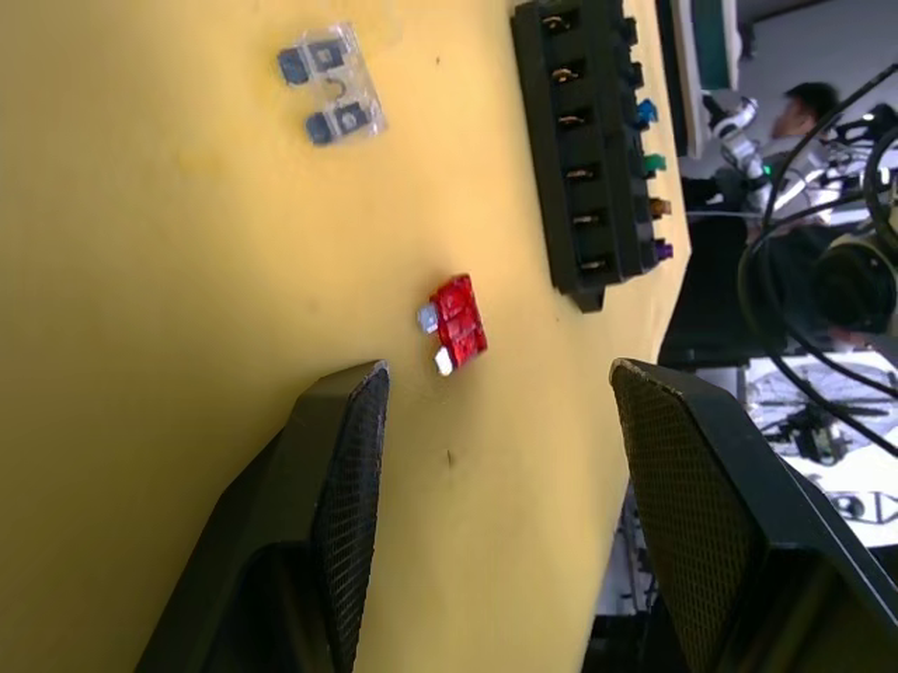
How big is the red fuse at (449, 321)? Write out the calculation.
Physical span ≈ 1.7 cm
Edge pixels: (440, 287), (461, 364)
Apparent span = sqrt((461 - 440)^2 + (364 - 287)^2) = 80 px
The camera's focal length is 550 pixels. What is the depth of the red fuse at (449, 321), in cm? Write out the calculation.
Depth = focal length * physical span / apparent span = 550 * 1.7 / 80 = 11.7 cm
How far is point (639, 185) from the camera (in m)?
0.187
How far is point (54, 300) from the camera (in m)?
0.060
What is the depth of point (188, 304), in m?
0.073
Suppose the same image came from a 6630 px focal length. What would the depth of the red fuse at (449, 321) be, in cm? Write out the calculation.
Depth = focal length * physical span / apparent span = 6630 * 1.7 / 80 = 140.9 cm
